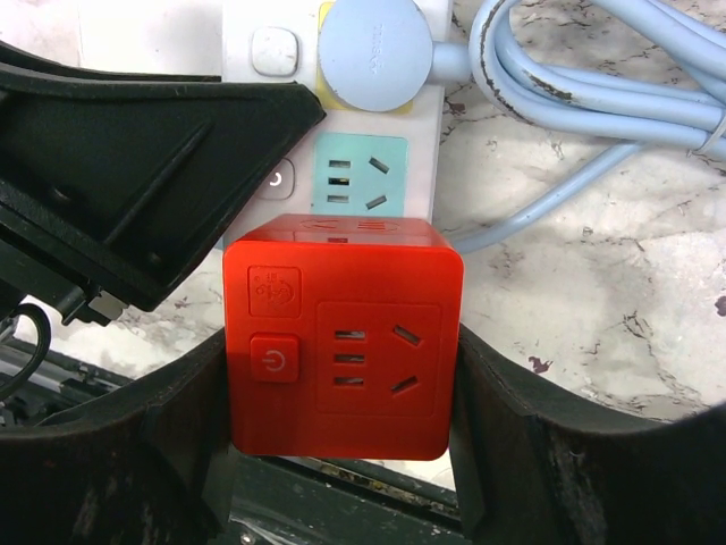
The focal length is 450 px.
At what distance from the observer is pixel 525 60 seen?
130 millimetres

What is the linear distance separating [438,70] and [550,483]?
0.124m

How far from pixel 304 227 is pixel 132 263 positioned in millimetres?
51

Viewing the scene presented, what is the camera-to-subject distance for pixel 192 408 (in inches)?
3.70

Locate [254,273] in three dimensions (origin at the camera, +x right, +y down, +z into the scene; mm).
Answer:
(-26, -1, 104)

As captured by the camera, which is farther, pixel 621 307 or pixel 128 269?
pixel 621 307

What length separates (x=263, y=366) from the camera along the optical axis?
0.109 meters

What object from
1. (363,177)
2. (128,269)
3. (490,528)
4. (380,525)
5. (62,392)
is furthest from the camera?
(62,392)

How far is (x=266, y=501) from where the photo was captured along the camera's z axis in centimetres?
32.1

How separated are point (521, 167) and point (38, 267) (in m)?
0.178

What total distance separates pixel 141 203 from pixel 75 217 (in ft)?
0.056

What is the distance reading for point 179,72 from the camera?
0.214 meters

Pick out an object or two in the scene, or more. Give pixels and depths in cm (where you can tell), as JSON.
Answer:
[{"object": "green outlet panel", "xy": [360, 170], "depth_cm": 16.0}, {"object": "light-blue coiled cable", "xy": [567, 80]}, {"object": "red cube plug", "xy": [342, 342], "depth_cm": 10.8}]

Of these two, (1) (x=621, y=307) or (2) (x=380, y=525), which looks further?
(2) (x=380, y=525)

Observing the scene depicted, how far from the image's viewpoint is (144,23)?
213mm

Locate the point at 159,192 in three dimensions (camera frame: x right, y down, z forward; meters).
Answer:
(-0.063, -0.025, 0.133)

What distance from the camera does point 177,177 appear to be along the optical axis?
5.30 inches

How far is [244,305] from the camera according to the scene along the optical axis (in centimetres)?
10.7
